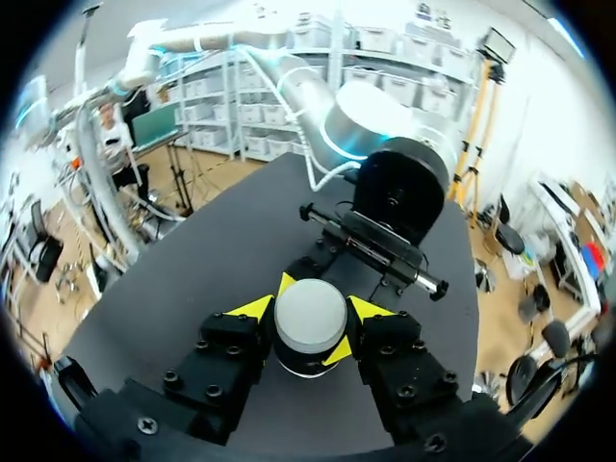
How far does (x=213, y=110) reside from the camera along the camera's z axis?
2.339 metres

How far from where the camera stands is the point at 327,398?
0.194 metres

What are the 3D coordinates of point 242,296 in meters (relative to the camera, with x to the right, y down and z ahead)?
(-0.117, 0.116, 0.308)

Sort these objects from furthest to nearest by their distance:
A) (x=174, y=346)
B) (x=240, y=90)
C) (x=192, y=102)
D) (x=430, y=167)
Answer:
(x=192, y=102)
(x=240, y=90)
(x=174, y=346)
(x=430, y=167)

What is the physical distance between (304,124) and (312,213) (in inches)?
9.52

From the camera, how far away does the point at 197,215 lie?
17.80 inches

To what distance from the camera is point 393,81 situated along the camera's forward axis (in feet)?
3.943

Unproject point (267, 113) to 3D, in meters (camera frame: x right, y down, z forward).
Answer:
(-0.473, -1.190, 1.841)

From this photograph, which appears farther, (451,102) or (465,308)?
(451,102)

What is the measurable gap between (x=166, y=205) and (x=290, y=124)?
1.536 meters

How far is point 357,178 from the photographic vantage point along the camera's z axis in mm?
147

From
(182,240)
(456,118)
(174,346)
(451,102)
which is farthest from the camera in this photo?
(456,118)

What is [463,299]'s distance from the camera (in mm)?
304

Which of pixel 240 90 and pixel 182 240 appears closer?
pixel 182 240

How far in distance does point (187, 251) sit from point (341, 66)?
178.1cm

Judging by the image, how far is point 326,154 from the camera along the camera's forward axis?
1.057 feet

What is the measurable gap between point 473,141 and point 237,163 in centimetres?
263.7

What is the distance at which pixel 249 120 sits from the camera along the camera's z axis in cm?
200.5

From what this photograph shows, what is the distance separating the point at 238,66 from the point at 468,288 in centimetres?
265.2

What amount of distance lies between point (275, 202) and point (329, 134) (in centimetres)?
26.0

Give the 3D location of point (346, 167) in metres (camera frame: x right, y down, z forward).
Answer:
(0.052, -0.090, 0.295)

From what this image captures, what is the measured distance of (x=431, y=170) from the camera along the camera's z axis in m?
0.105

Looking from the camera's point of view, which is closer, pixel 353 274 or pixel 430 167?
pixel 430 167
